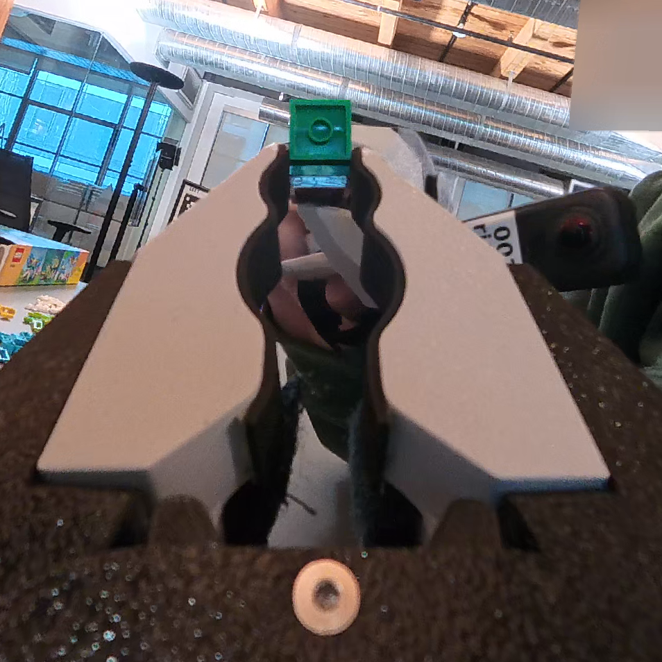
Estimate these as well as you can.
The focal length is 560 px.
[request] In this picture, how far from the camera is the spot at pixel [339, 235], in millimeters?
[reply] It's 163 mm away.
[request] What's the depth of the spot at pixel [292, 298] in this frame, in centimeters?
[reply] Depth: 26.5 cm.
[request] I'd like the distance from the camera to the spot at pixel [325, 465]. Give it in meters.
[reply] About 0.461 m from the camera.
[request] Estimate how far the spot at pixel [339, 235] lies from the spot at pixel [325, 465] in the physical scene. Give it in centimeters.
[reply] The distance is about 32.3 cm.
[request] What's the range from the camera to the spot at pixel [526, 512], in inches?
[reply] Looks like 2.6 in.
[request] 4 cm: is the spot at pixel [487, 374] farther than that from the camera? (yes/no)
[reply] Yes
